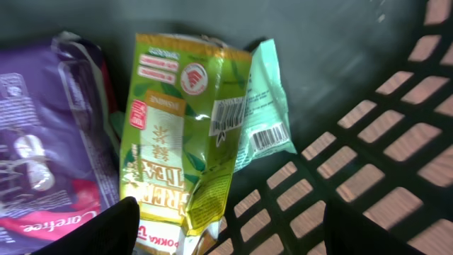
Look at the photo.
Q: If the image is turned a quarter turn clockwise, does the teal packet at (265, 134) end up higher or lower than the purple pack?
A: lower
Q: If a sideways scanning beam hits the teal packet at (265, 134) after the purple pack, is it travelling toward the right or left?
A: right
